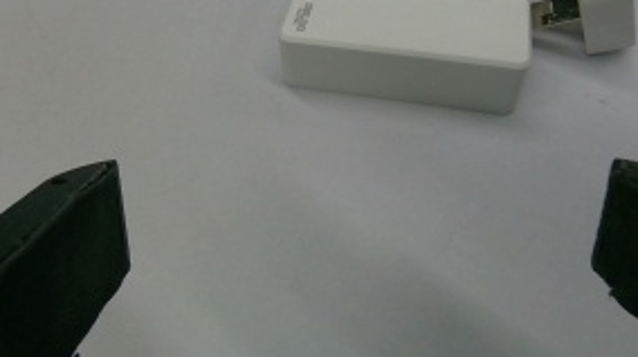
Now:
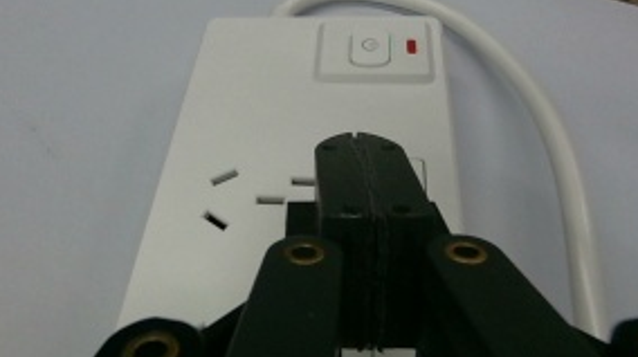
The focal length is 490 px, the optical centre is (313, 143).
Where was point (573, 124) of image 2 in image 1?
out of view
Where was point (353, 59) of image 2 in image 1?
out of view
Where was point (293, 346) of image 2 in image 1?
on the gripper
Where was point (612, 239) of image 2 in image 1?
out of view
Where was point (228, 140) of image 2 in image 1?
out of view
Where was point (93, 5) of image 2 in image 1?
out of view
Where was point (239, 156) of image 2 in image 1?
out of view
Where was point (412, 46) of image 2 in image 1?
out of view
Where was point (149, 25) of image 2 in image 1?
out of view
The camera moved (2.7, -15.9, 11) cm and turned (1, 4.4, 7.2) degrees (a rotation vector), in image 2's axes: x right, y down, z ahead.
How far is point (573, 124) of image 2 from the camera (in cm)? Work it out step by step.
Match in image 1: out of view, so can't triangulate
Estimated depth ≈ 17.4 cm
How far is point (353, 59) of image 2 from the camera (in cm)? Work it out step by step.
Match in image 1: out of view, so can't triangulate
Estimated depth ≈ 16.2 cm
